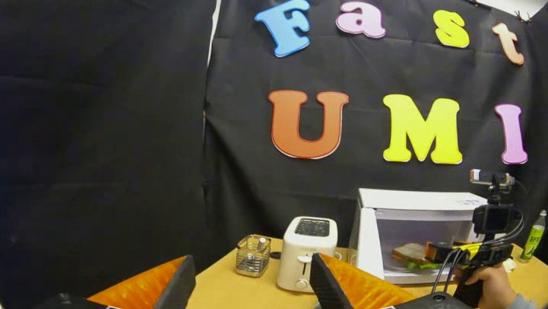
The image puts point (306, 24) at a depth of 90.9 centimetres.
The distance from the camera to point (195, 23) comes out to 83.7 centimetres.
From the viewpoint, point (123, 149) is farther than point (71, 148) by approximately 14.5 centimetres.
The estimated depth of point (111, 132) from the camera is 61.1 centimetres.
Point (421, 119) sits 78.1 centimetres from the camera.
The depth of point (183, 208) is 84.8 centimetres.
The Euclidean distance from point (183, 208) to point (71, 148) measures 48.2 centimetres.
